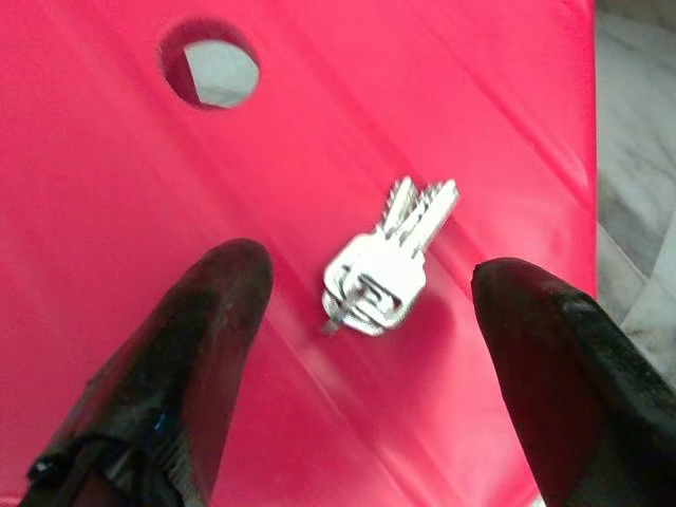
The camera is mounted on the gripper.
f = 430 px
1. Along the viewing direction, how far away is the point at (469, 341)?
Close to 4.5 inches.
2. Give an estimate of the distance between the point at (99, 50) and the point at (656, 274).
Estimated: 29.3 inches.
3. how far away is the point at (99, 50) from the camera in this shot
Depth: 4.8 inches.
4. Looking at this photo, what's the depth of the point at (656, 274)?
Roughly 24.5 inches from the viewpoint.
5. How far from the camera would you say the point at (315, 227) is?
About 4.7 inches from the camera.
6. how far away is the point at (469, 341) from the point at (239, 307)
They're about 2.6 inches apart.
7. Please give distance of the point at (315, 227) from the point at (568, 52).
Estimated: 4.1 inches.
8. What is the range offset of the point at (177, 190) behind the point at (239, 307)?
Roughly 1.7 inches farther from the camera.
